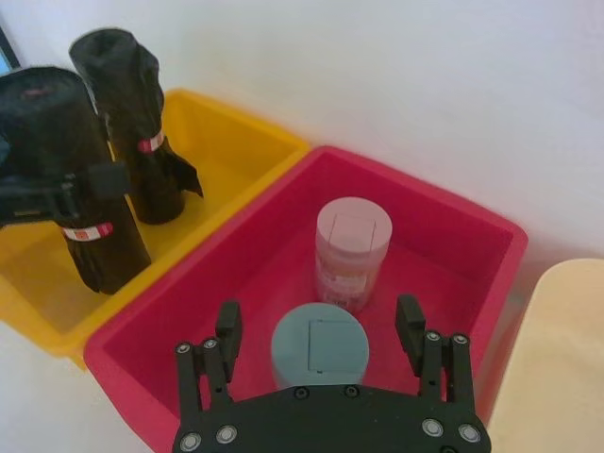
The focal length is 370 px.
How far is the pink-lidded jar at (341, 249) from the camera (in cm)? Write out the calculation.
Actual size: about 4.5 cm
Opposite edges: (316, 241), (381, 263)
Apparent size = sqrt((381 - 316)^2 + (263 - 241)^2) = 69 px
Depth = focal length * actual size / apparent size = 370 * 4.5 / 69 = 24.1 cm
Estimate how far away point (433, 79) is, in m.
0.256
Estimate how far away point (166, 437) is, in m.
0.170
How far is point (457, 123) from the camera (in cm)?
26.4
